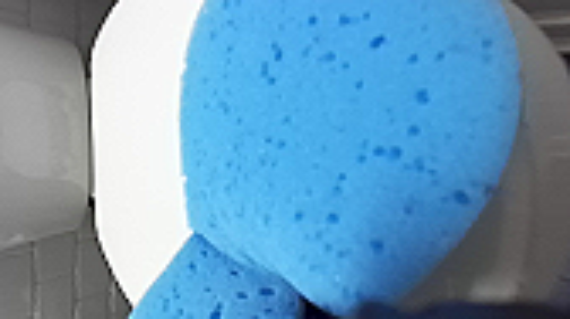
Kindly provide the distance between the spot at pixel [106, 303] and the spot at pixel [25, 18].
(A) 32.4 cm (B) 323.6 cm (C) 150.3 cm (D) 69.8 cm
(D) 69.8 cm
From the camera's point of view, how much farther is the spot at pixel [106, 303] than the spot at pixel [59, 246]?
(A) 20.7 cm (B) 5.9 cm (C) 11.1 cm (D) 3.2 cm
(C) 11.1 cm
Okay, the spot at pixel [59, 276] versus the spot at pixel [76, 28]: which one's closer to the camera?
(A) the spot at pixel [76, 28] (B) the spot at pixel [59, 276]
(A) the spot at pixel [76, 28]
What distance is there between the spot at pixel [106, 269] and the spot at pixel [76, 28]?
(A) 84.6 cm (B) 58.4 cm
(B) 58.4 cm
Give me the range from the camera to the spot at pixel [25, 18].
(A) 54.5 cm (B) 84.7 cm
(A) 54.5 cm
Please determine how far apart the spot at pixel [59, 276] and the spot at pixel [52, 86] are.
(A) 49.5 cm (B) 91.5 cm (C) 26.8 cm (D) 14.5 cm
(A) 49.5 cm
